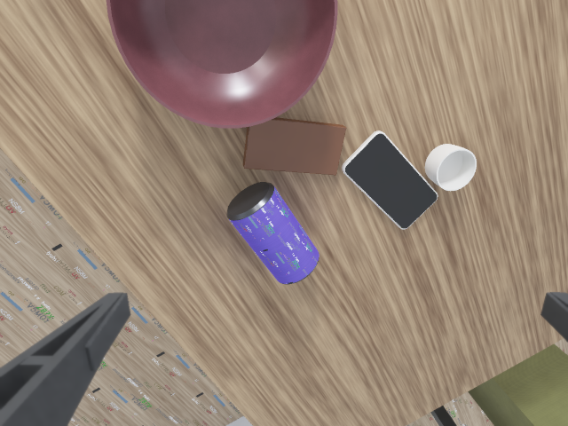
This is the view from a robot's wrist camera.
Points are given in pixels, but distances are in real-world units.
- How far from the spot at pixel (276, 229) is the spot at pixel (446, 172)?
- 26 cm
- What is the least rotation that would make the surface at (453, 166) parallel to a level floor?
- 0 deg
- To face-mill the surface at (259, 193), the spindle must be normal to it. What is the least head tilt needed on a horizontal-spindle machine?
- 0 deg
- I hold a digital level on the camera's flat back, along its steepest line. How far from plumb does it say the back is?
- 61 deg
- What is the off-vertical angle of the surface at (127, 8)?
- 33 deg
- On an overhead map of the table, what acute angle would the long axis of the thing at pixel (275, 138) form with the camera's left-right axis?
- 9 deg
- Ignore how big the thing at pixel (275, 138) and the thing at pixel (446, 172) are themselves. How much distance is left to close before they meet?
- 13 cm
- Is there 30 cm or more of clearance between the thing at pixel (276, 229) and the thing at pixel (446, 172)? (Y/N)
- N
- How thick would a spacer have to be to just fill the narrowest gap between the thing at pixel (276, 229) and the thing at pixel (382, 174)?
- 9 cm
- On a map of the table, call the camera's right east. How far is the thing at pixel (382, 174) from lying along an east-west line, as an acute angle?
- 45 deg
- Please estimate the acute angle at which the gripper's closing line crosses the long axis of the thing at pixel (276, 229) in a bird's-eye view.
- 60 deg
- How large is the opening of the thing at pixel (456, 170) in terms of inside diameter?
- 5 cm
